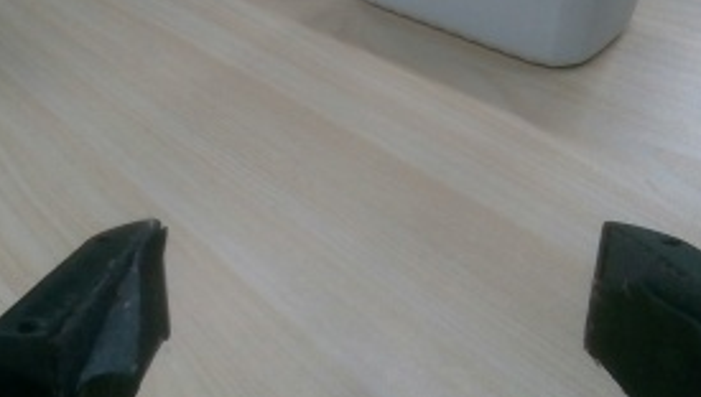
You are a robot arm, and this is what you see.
Prompt: Between the surface at column 26, row 47 and the surface at column 327, row 250, how far is it? Give it in cm.
Response: 24.3 cm.

Prompt: Between the surface at column 579, row 120 and the surface at column 189, row 120, how far is it? Give it in cm.
Response: 17.3 cm.

Prompt: Between the surface at column 633, row 319 and the surface at column 263, row 220, how far is it? Give it in cm.
Response: 14.8 cm.

Prompt: Which is further into the scene, the surface at column 648, row 263 or the surface at column 189, row 120?
Response: The surface at column 189, row 120.

Prompt: Compute the depth difference, the surface at column 26, row 47 minus the surface at column 327, row 250. Give it in cm.
Response: 11.8 cm.

Prompt: From this vantage point, how far off is the surface at column 633, row 319? Give it in cm.
Response: 8.6 cm.

Prompt: The surface at column 579, row 120: less than 10 cm from camera?
Response: No.

